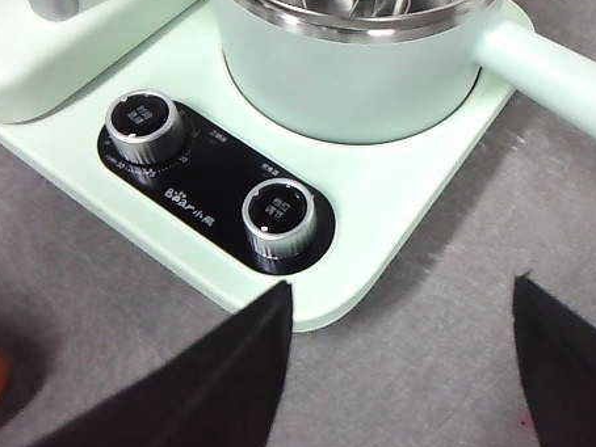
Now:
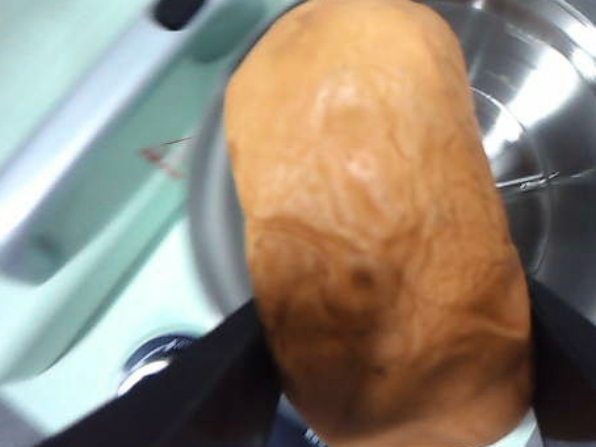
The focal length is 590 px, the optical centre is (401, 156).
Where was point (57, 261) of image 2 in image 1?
[77, 8]
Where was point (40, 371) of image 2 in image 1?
[38, 116]
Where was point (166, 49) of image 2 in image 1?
out of view
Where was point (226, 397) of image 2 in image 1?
on the gripper
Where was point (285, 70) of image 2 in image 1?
out of view
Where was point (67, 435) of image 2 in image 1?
on the gripper
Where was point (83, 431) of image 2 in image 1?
on the gripper
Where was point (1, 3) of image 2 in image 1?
out of view
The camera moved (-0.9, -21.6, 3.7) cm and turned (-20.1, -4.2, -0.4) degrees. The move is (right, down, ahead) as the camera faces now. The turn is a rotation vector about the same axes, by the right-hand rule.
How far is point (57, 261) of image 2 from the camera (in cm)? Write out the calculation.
In image 1: (77, 8)
Lens distortion: small
Without the rotation = (77, 8) rotated by (20.1, 4.2, 0.4) degrees = (85, -235)
Shift in y = -235 - 261 = -496 px
Pixels from centre = -235 - 156 = -391 px
Depth = (focal length * move down - pixels from centre * move ahead) / shift = (590 * (-21.6) - (-391) * 3.7) / (-496) = (-12744 - (-1446.7)) / (-496) = -11297.3 / (-496) = 22.8 cm
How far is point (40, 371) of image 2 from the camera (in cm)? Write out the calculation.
In image 1: (38, 116)
Lens distortion: small
Without the rotation = (38, 116) rotated by (20.1, 4.2, 0.4) degrees = (67, -102)
Shift in y = -102 - 371 = -473 px
Pixels from centre = -102 - 156 = -258 px
Depth = (focal length * move down - pixels from centre * move ahead) / shift = (590 * (-21.6) - (-258) * 3.7) / (-473) = (-12744 - (-954.6)) / (-473) = -11789.4 / (-473) = 24.9 cm
